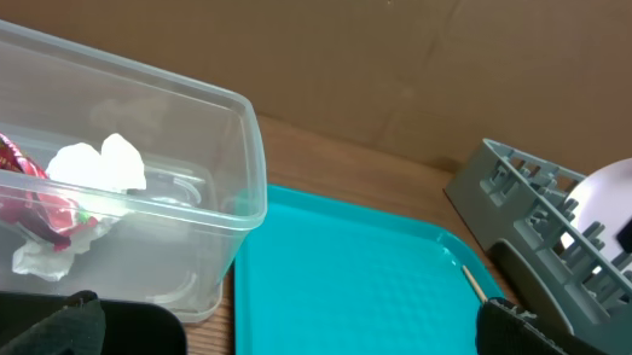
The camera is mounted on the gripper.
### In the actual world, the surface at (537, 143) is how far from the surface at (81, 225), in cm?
76.4cm

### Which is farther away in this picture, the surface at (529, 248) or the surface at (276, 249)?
the surface at (529, 248)

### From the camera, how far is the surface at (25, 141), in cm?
33.3cm

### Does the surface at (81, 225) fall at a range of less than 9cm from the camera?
no

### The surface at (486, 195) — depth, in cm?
57.7cm

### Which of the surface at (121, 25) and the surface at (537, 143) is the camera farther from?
the surface at (537, 143)

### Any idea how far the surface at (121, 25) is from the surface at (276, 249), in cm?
37.2cm

